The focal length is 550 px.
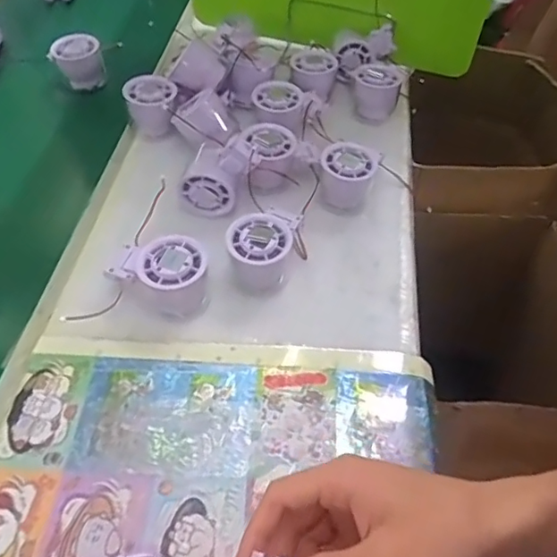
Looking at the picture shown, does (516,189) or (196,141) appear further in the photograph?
(516,189)

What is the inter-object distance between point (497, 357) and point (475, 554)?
65.7 centimetres

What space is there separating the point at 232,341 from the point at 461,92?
83.5 centimetres

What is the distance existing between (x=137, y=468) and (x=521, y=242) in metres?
0.667

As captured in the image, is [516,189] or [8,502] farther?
[516,189]

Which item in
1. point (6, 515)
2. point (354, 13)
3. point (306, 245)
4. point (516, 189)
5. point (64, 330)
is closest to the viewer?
point (6, 515)

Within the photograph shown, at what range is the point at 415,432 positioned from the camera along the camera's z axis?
0.446m

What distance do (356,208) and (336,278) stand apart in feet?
0.298

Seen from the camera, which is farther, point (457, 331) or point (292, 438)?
point (457, 331)

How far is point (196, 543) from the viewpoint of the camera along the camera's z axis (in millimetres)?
396

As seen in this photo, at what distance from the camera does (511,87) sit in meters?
1.040

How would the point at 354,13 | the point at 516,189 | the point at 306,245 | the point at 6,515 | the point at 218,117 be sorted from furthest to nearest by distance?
the point at 516,189 → the point at 354,13 → the point at 218,117 → the point at 306,245 → the point at 6,515

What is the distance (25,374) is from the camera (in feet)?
1.534

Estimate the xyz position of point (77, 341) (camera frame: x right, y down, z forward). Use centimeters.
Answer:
(-16.9, 5.2, 48.4)

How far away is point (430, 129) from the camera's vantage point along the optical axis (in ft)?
3.870

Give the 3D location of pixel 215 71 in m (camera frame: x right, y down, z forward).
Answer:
(-0.074, -0.242, 0.636)

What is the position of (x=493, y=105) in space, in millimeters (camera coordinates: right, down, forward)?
(443, -358, 1093)

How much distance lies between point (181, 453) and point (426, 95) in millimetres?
926

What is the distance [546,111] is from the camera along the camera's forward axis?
1059 millimetres

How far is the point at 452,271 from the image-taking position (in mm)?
867

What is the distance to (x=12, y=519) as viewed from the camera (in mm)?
403

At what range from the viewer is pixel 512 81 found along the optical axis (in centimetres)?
102.9

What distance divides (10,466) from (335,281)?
30.1 cm
